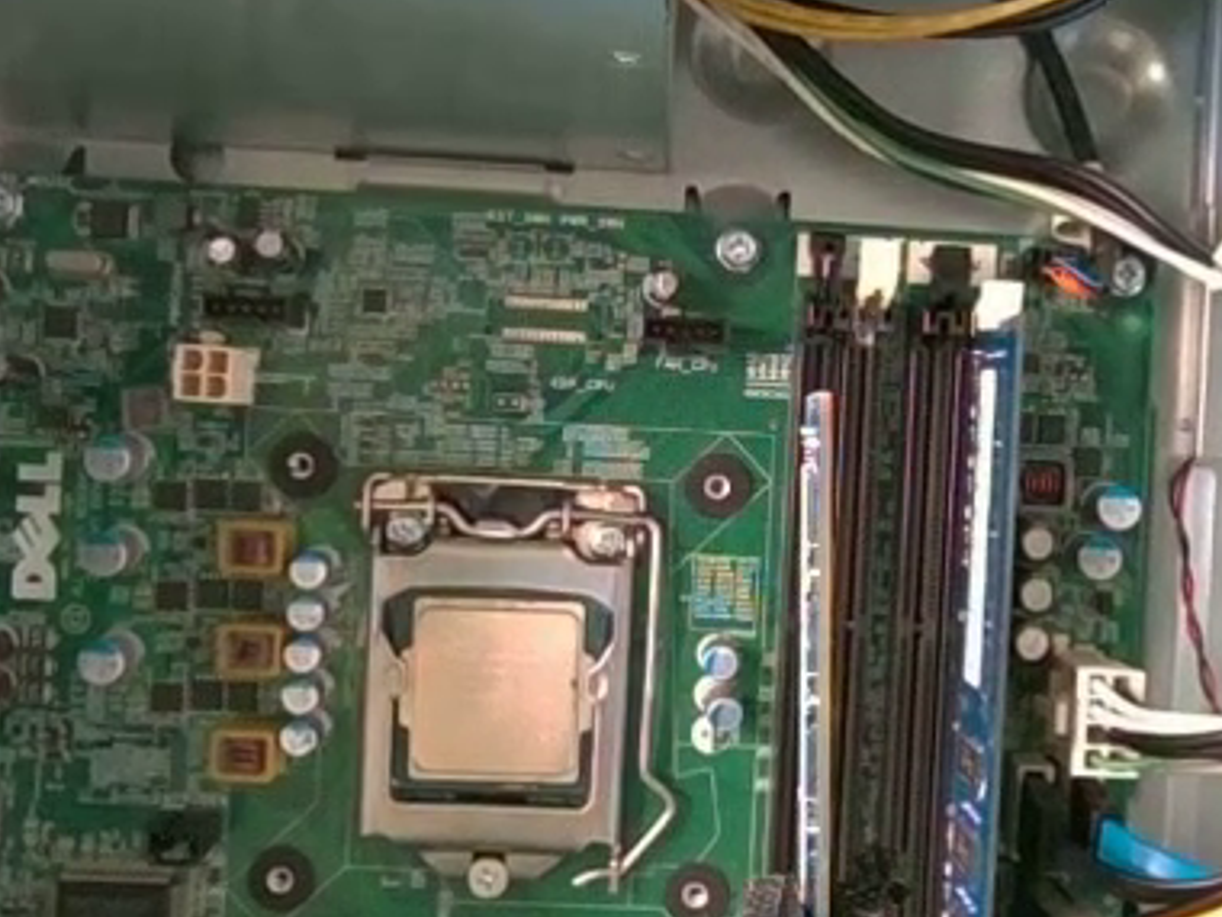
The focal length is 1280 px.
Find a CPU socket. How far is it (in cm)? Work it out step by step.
Position in the image: (509, 583)
Edge pixels: (499, 857), (514, 481)
Size in pixels = √((514 − 499)² + (857 − 481)²) = 376 px
True size ≈ 6.8 cm
Depth = focal length × true size ÷ size in pixels = 1280 × 6.8 ÷ 376 = 23.1 cm
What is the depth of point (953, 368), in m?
0.229
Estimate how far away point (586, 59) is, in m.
0.170
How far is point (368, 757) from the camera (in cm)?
22.6
